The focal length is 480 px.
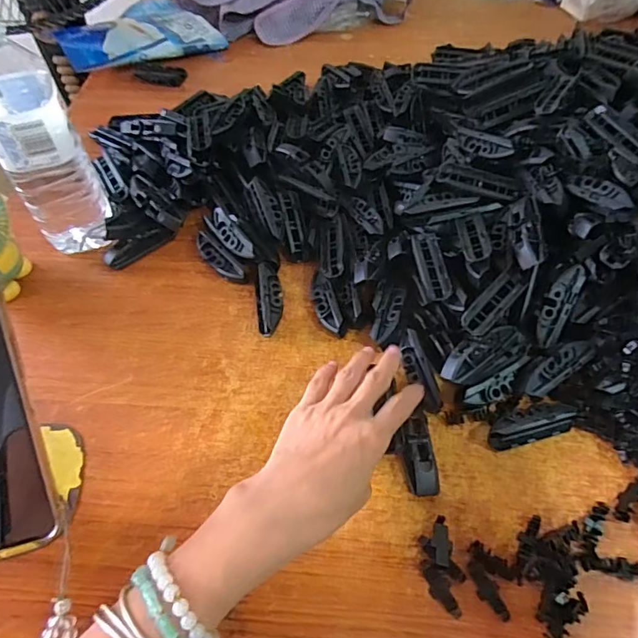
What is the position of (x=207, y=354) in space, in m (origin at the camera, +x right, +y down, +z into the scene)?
(-0.095, 0.030, 0.413)

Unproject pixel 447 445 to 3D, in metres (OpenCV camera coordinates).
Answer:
(0.097, 0.095, 0.367)

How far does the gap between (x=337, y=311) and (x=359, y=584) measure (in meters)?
0.202

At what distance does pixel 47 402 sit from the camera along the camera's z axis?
0.380 meters

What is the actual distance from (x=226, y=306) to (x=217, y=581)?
243mm

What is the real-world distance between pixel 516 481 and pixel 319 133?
0.395 metres

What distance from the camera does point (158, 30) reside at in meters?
0.674

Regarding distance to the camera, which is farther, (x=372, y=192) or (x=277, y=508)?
(x=372, y=192)

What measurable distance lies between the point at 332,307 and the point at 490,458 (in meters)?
0.171

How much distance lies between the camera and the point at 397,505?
13.48 inches

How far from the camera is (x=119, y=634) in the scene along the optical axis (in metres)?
0.247

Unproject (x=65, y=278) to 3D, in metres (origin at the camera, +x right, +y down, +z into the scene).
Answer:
(-0.241, -0.039, 0.464)

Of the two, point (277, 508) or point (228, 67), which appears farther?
point (228, 67)

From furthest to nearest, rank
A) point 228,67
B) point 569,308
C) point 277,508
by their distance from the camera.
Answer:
point 228,67, point 569,308, point 277,508

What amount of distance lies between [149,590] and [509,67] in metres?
0.539

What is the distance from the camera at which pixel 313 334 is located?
0.426 metres

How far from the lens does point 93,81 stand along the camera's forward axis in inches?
26.28

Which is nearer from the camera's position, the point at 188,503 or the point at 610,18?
the point at 188,503

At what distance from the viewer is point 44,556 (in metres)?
0.321

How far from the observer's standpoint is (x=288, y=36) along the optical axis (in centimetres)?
73.1

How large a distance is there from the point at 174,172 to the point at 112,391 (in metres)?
0.227

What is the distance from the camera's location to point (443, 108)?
0.525 m

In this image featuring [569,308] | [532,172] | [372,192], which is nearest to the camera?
[569,308]
